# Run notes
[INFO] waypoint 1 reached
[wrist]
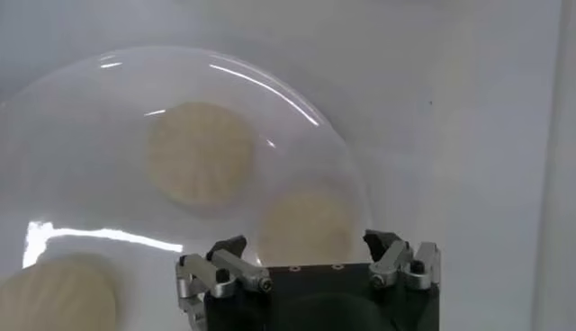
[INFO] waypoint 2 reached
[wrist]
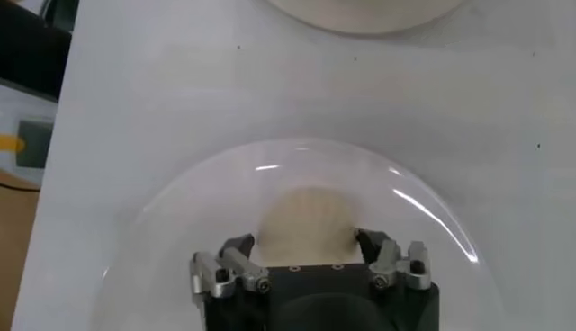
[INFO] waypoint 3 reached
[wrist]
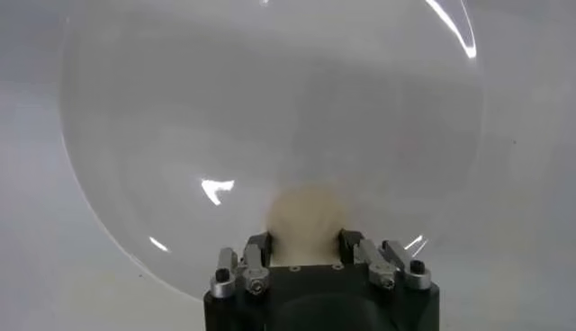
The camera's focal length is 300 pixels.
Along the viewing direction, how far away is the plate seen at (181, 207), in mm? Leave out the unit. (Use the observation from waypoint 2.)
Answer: 239
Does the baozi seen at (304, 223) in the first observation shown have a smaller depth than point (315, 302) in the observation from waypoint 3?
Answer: No.
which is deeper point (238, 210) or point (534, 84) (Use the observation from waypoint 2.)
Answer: point (534, 84)
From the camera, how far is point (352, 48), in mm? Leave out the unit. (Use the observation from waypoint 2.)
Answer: 284
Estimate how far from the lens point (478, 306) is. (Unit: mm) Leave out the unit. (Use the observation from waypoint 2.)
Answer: 245
